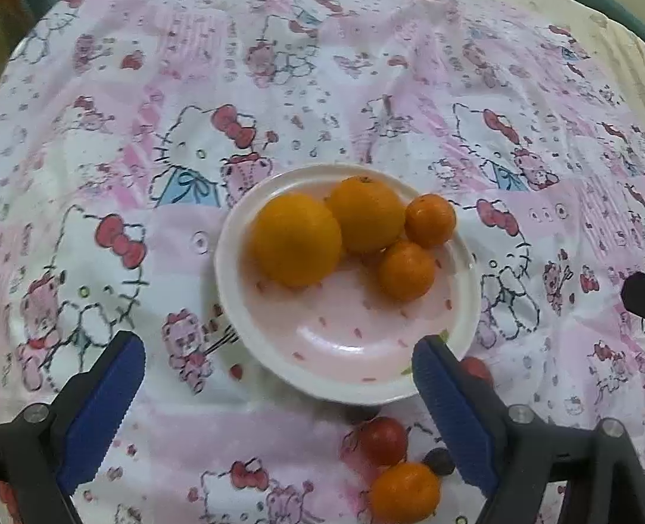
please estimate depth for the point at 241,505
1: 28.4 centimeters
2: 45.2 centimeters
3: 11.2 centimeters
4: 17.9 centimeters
4
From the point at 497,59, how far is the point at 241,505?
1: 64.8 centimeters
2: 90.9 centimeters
1
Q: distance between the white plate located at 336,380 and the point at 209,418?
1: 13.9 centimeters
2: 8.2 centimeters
2
